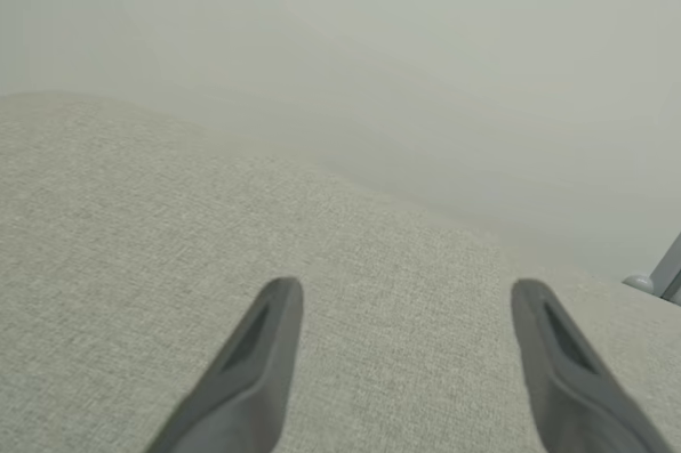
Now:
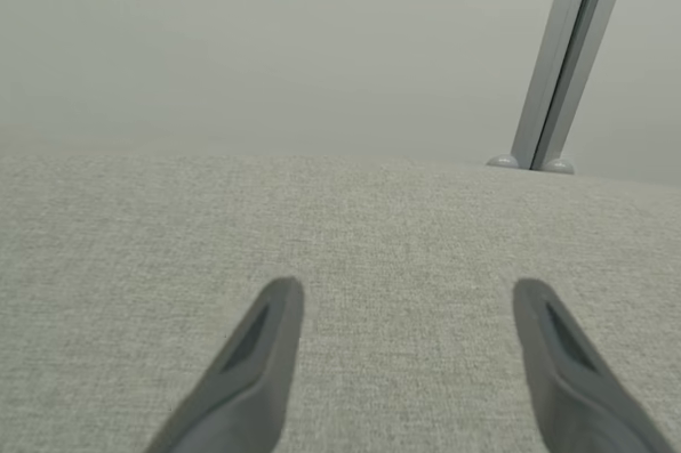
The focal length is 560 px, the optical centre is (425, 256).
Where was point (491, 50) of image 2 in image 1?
[662, 188]
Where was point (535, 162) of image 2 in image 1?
[669, 291]
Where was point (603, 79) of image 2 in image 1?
out of view
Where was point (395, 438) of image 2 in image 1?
out of view
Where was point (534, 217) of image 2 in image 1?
out of view
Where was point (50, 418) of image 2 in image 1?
[387, 398]
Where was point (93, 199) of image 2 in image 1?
[383, 245]
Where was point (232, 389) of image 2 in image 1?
on the gripper
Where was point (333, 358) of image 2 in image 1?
hidden
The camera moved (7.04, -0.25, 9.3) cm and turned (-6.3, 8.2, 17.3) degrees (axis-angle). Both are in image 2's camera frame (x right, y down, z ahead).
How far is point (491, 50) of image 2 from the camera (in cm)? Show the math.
Match in image 1: (662, 188)
Lens distortion: small
With the camera's turn undone = (662, 188) rotated by (6.3, -8.2, -17.3) degrees = (539, 75)
Disparity in x = 539 − 491 = 48 px
Pixels from centre = 539 − 425 = 114 px
Depth = (focal length × move right − pixels from centre × move ahead) / disparity = (560 × 7.04 − 114 × 9.3) / 48 = (3942.4 − 1060.2) / 48 = 2882.2 / 48 = 60.0 cm
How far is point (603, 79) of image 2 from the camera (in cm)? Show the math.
Match in image 1: out of view, so can't triangulate
Depth by eye ≈ 63.2 cm
